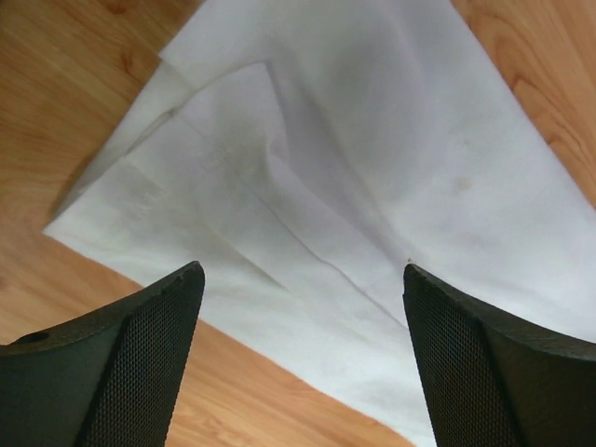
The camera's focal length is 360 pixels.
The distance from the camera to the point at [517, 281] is 22.0 cm.
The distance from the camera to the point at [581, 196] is 19.5 cm.
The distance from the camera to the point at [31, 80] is 14.9 cm.
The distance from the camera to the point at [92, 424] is 7.3 cm.
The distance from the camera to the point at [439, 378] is 11.0 cm.
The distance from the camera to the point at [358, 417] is 28.6 cm.
